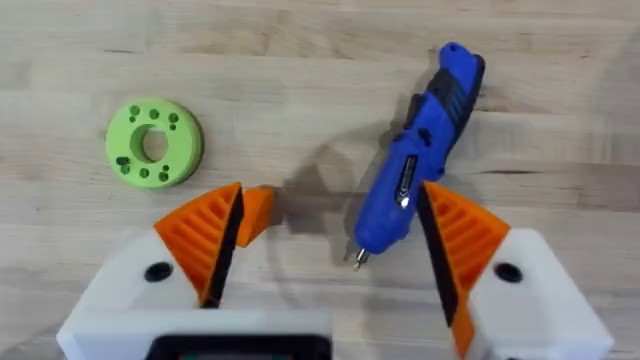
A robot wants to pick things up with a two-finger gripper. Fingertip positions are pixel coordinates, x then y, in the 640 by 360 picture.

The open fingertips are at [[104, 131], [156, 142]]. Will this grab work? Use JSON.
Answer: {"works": true}

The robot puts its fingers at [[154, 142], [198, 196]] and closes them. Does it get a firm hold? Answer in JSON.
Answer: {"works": true}

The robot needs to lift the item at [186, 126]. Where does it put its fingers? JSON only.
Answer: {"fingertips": [[156, 142], [176, 93]]}

